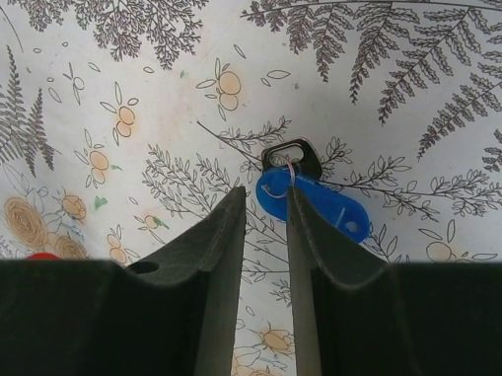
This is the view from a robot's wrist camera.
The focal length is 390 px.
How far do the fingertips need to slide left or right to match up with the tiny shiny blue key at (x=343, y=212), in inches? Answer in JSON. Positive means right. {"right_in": 1.2}
